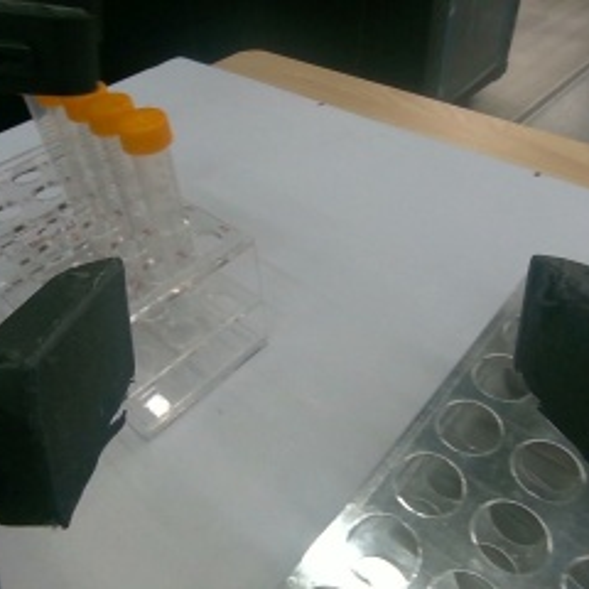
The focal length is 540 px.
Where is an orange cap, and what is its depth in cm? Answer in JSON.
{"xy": [143, 126], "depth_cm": 21.1}
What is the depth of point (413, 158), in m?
0.41
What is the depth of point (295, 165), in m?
0.41
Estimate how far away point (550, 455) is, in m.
0.15
